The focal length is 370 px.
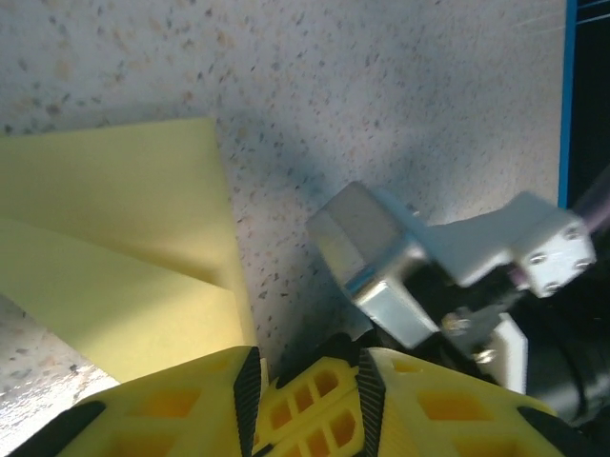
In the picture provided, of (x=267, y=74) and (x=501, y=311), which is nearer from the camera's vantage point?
(x=501, y=311)

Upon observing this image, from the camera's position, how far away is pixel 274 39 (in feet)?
0.49

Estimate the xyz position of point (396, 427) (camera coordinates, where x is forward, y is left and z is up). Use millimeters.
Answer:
(59, -15, -32)

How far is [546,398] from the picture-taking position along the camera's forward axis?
0.13m

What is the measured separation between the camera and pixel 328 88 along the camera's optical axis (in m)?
0.17

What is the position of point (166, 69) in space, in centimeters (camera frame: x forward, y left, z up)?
(12.1, 4.5, 5.2)

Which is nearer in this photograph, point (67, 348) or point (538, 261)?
point (538, 261)

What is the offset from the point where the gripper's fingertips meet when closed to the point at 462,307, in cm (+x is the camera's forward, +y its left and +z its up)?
(0.2, -3.9, 1.4)

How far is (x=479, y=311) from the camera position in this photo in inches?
3.83

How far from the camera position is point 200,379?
0.07 meters

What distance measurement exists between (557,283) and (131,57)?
0.442ft

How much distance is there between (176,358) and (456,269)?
10.1 centimetres

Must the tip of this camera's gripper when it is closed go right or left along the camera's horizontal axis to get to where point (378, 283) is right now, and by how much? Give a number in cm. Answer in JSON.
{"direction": "right", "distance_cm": 1.7}

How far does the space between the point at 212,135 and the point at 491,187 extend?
0.28 metres

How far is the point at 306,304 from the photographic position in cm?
17.8

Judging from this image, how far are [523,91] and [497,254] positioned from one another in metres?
0.35

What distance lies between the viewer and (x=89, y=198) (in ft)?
0.36

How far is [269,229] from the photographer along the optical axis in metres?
0.16

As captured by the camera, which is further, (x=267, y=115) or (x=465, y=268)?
(x=267, y=115)

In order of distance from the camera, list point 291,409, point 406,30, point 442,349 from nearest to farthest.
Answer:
point 442,349 → point 291,409 → point 406,30

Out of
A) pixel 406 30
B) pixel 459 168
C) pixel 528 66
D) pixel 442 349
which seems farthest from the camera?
pixel 528 66

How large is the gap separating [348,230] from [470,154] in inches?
8.76

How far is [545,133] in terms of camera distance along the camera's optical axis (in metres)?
0.43

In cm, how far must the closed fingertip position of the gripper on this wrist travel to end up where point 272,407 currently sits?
7.2

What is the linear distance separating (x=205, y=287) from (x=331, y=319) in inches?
3.04

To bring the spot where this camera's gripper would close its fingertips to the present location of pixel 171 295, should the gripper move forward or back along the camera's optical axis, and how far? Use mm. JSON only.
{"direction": "forward", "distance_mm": 37}

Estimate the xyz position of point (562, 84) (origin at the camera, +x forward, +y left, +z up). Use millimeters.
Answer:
(461, -324, 181)
